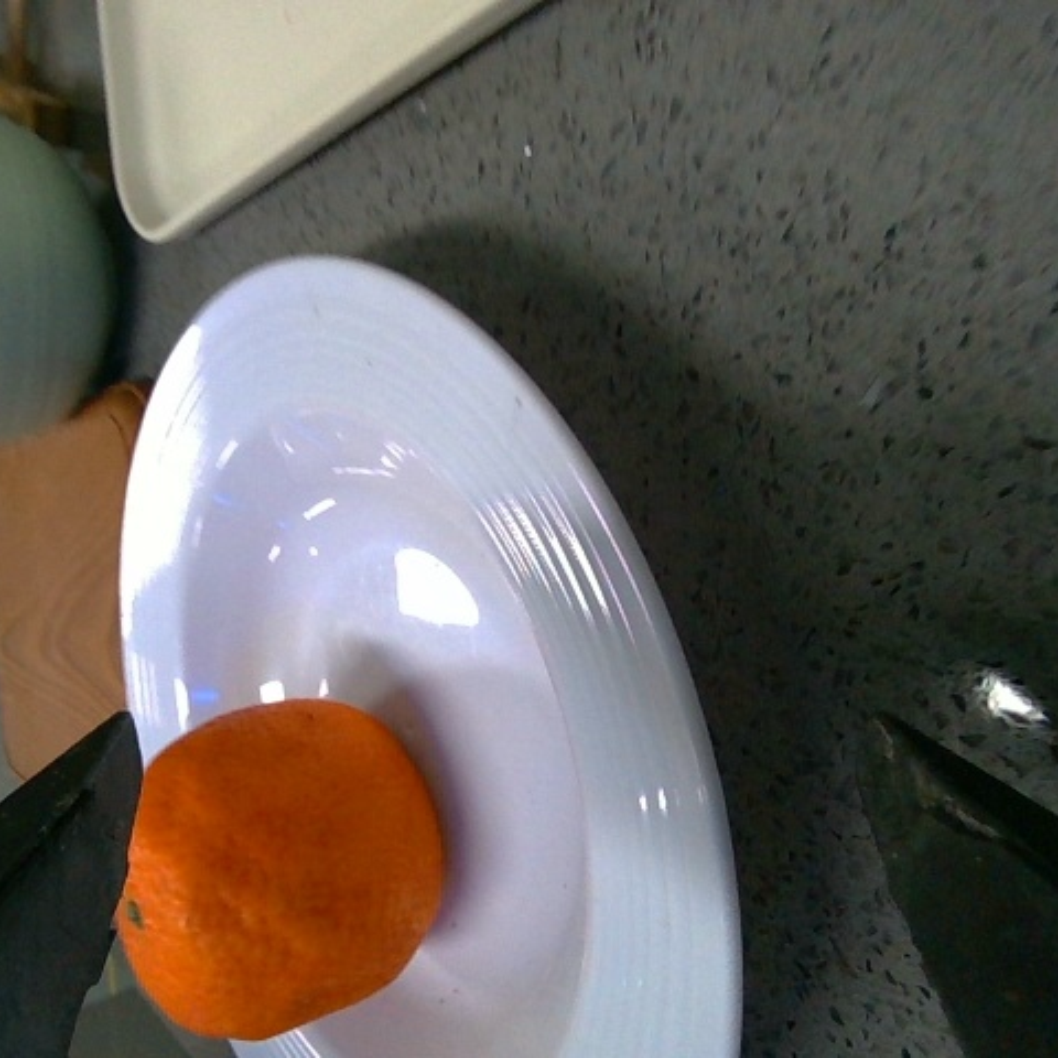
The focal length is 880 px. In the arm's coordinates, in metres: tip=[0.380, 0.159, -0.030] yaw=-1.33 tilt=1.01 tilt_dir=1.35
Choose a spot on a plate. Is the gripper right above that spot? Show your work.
Plate: pixel (629, 730)
Spot straight below the gripper: (644, 694)
Offset right in the image ≈ -0.004 m
Offset up in the image ≈ -0.006 m
Image right, in the arm's axes = (cos(yaw), sin(yaw)) = (cos(-1.33), sin(-1.33)) = (0.238, -0.971)
Image up, in the arm's axes = (-sin(yaw), cos(yaw)) = (0.971, 0.238)
Move = offset right × image right + offset up × image up = -0.004 × (0.238, -0.971) + (-0.006) × (0.971, 0.238) = (-0.007, 0.002) m
Goal = tip + move = (0.380, 0.159) + (-0.007, 0.002) = (0.373, 0.161) m
Distance to move = √((-0.007)² + 0.002²) = 0.007 m
Lined up (within 0.02 m)? 0.007 < 0.02, so yes
